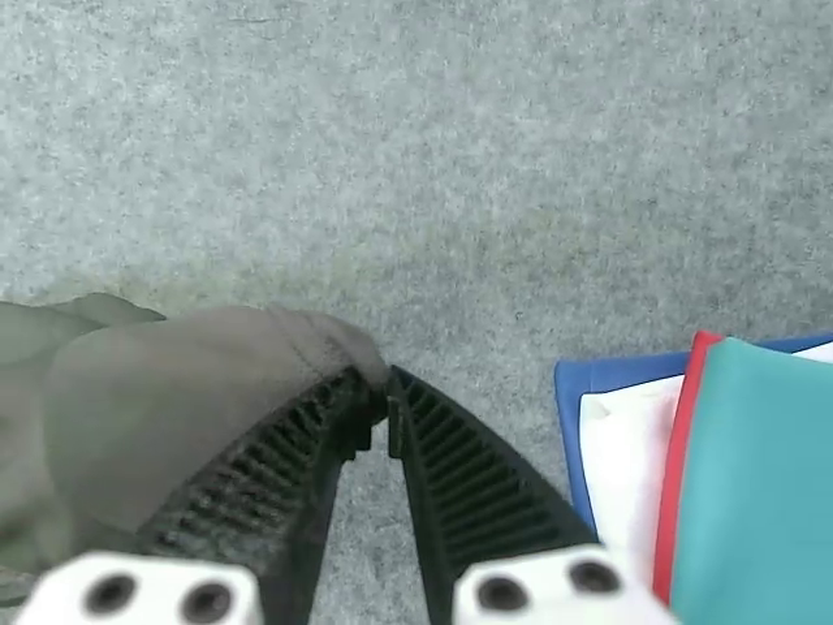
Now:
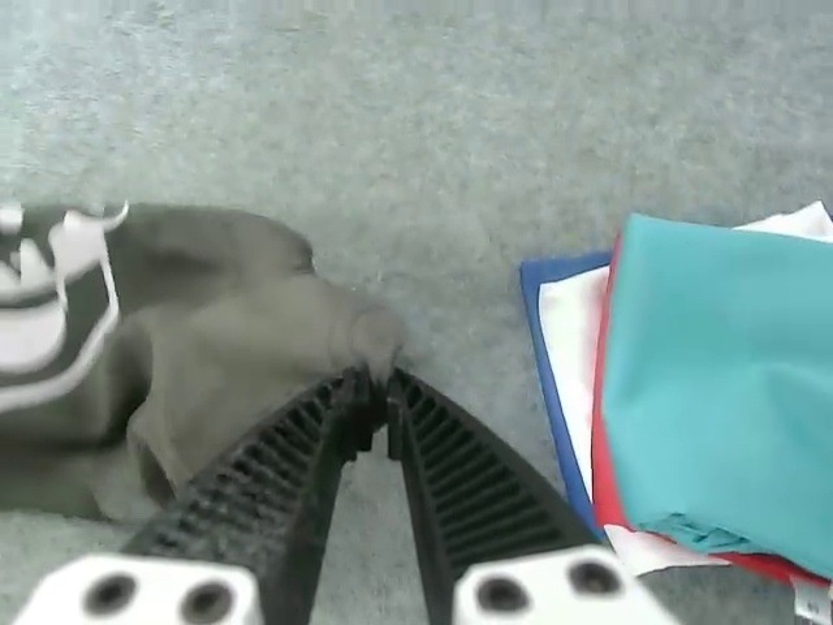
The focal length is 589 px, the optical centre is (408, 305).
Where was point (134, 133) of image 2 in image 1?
[52, 159]
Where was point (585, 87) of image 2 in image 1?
[648, 113]
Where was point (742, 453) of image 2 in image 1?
out of view
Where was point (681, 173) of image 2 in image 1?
[773, 238]
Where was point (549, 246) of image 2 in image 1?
[596, 333]
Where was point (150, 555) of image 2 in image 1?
on the gripper
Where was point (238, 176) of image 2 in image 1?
[187, 222]
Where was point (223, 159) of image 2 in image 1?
[167, 198]
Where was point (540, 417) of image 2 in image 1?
hidden
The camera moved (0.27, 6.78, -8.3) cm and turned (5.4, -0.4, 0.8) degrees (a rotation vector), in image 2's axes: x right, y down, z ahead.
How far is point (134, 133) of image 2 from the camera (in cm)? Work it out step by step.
Same point in image 1: (52, 159)
Lens distortion: small
Corrected for the turn = (52, 159) rotated by (-5.4, 0.4, -0.8) degrees = (62, 222)
Parallax in y = 222 − 133 = 89 px
Pixels from centre = 222 − 305 = -83 px
Depth = (focal length × move down − pixels from centre × move ahead) / parallax = (589 × 6.78 − (-83) × (-8.3)) / 89 = (3993.42 − 688.9) / 89 = 3304.52 / 89 = 37.1 cm
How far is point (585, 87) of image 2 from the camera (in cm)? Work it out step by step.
Same point in image 1: (648, 113)
Lens distortion: small
Corrected for the turn = (648, 113) rotated by (-5.4, 0.4, -0.8) degrees = (644, 169)
Parallax in y = 169 − 87 = 82 px
Pixels from centre = 169 − 305 = -136 px
Depth = (focal length × move down − pixels from centre × move ahead) / parallax = (589 × 6.78 − (-136) × (-8.3)) / 82 = (3993.42 − 1128.8) / 82 = 2864.62 / 82 = 34.9 cm
